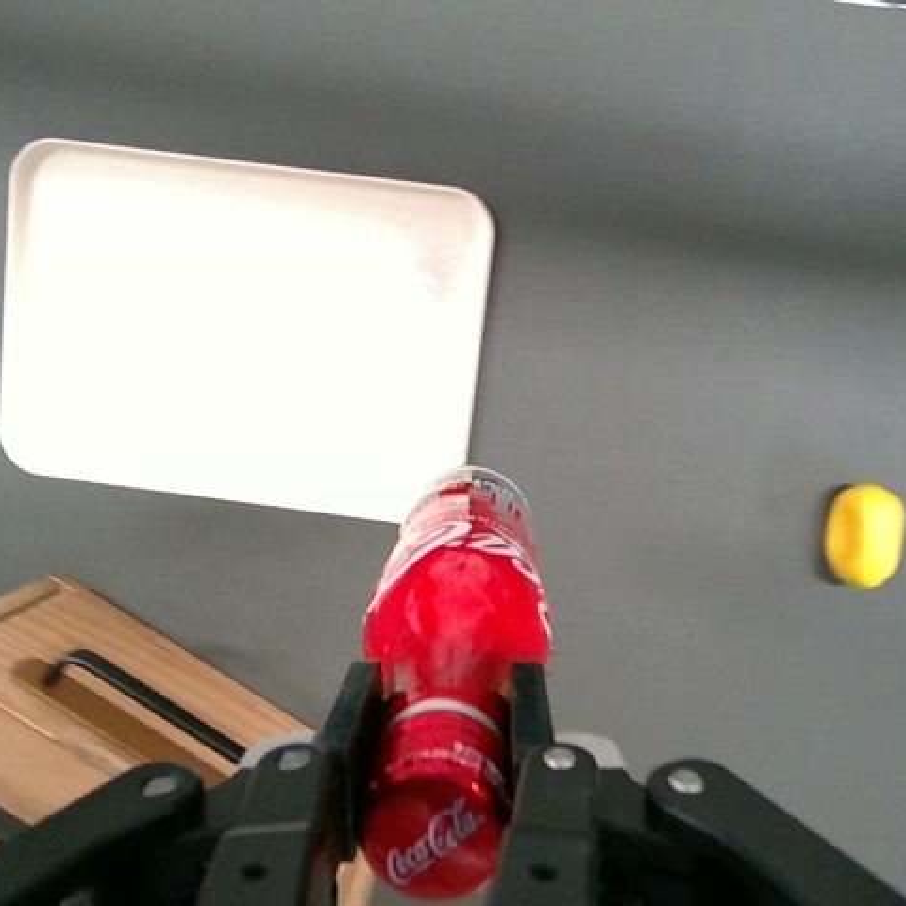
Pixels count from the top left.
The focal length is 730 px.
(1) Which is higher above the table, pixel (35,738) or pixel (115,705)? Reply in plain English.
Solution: It's pixel (35,738).
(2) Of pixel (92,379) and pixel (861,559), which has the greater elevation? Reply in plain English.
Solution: It's pixel (861,559).
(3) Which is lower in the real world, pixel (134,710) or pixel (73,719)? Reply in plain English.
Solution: Pixel (134,710) is lower.
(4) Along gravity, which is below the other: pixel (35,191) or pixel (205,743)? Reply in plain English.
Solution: It's pixel (35,191).
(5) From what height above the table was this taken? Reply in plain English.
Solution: The camera is at 58.5 cm.
